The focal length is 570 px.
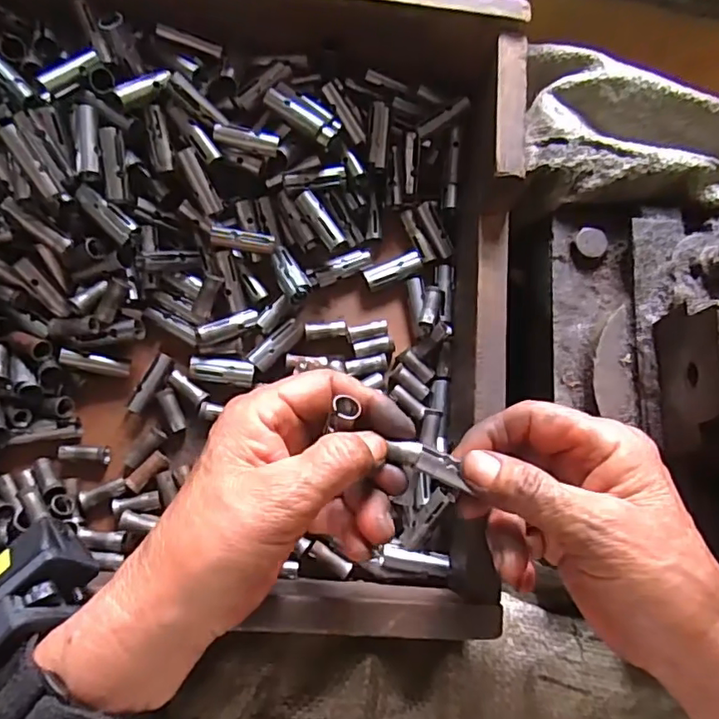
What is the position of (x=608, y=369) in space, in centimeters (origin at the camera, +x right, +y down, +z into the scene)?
(13.8, 0.5, 31.4)

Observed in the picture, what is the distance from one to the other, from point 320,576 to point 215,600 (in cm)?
11.4

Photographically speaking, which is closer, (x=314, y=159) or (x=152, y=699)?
(x=152, y=699)

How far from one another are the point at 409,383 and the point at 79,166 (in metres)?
0.215

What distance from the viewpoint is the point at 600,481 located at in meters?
0.230

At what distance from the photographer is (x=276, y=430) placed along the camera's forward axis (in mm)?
235

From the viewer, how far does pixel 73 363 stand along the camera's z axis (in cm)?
31.6

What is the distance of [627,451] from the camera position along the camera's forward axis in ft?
0.760

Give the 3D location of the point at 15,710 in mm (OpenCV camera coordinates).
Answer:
(-119, 121, 195)

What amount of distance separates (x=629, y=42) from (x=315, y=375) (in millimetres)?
559

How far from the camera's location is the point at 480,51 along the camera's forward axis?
1.063ft

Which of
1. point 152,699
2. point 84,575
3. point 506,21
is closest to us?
point 152,699

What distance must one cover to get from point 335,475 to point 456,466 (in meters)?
0.060

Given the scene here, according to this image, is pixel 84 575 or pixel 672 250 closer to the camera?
pixel 84 575

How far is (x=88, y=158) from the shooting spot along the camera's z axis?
0.296 meters

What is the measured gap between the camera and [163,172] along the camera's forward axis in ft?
1.042

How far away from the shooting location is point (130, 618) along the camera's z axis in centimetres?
20.1

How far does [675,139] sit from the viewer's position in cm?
35.1

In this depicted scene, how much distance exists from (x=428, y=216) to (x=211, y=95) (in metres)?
0.145

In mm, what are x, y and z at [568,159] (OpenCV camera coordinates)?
(123, -118, 335)

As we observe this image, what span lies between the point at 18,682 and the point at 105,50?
0.303 m

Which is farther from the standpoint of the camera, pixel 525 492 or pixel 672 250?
pixel 672 250

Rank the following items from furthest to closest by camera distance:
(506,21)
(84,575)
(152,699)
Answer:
(506,21) → (84,575) → (152,699)
